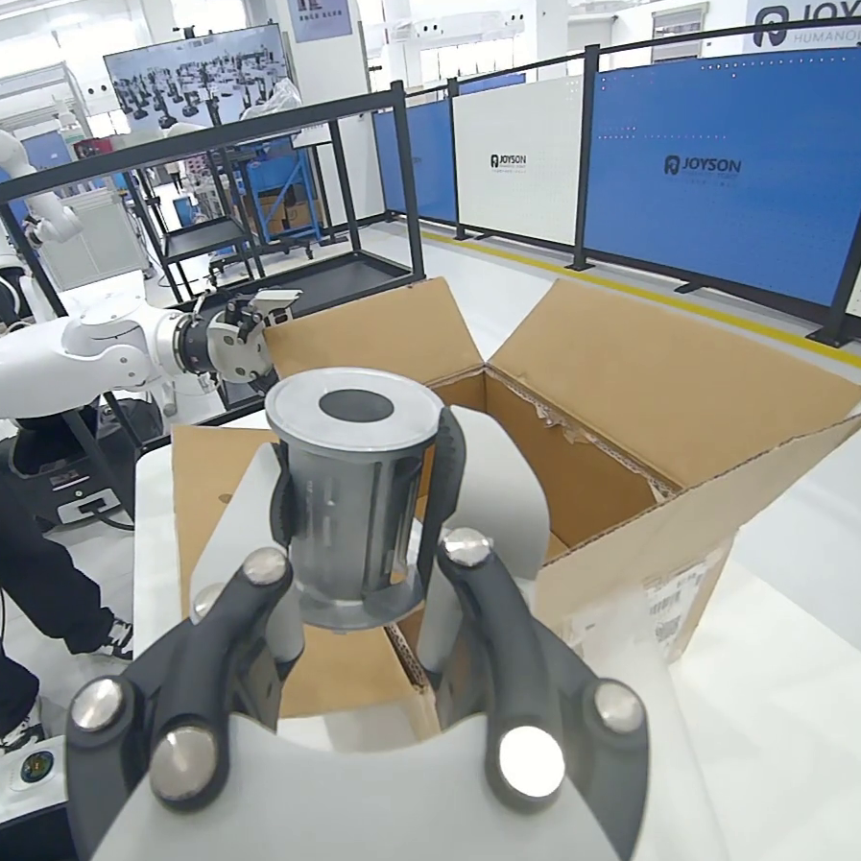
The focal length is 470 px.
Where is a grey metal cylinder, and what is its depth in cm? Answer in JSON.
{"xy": [356, 432], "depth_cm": 10.9}
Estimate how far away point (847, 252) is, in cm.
152.9
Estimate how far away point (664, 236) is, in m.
2.144
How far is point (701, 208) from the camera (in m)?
1.938
